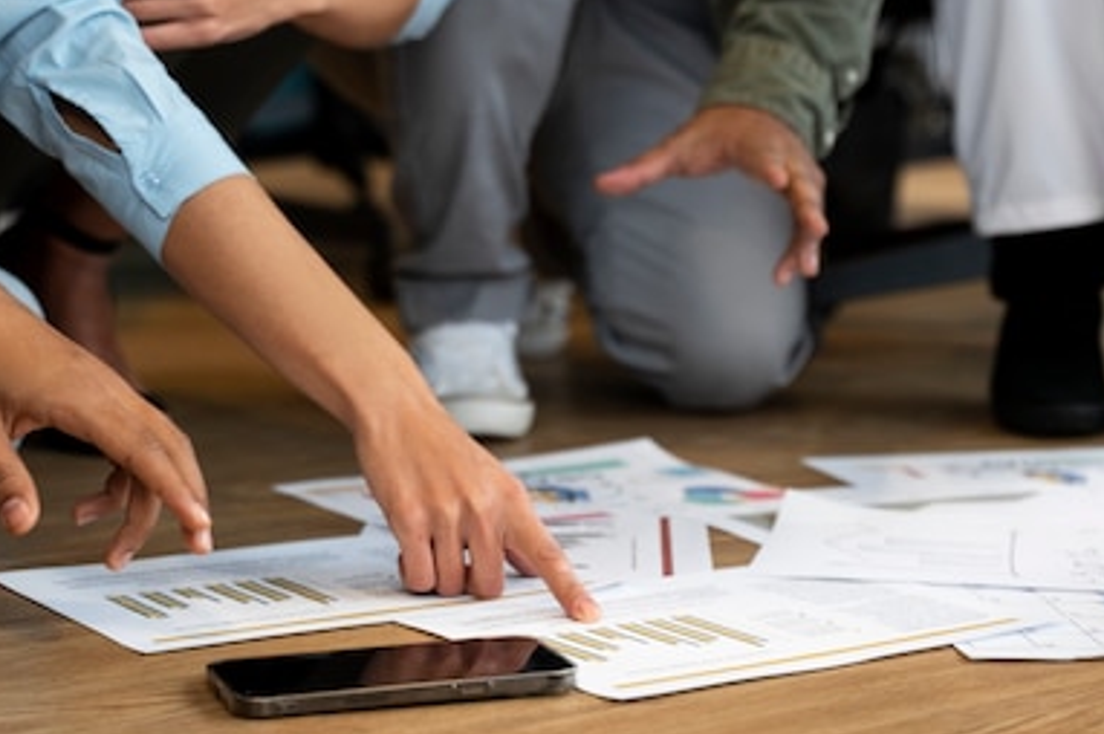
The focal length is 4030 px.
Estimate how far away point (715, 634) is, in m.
1.895
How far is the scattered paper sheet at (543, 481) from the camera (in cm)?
222.8
